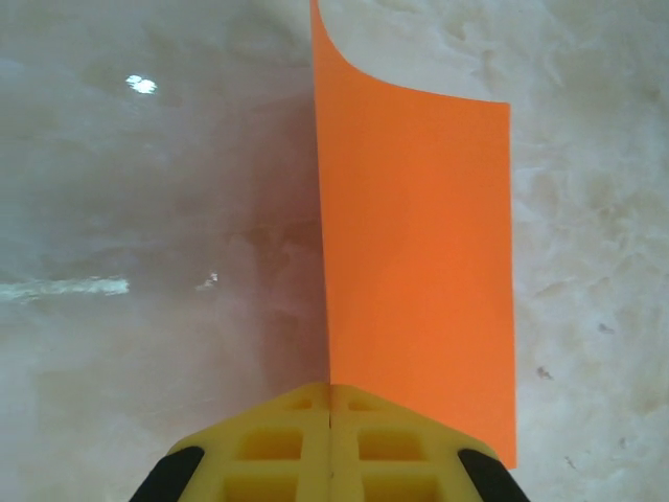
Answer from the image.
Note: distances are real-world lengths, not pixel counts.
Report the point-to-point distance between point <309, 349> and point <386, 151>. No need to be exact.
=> 9cm
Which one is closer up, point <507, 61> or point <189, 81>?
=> point <189, 81>
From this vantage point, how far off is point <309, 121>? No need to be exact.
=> 17cm
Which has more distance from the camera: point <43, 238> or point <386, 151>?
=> point <386, 151>
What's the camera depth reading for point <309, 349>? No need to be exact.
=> 17cm
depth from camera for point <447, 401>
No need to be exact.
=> 19cm
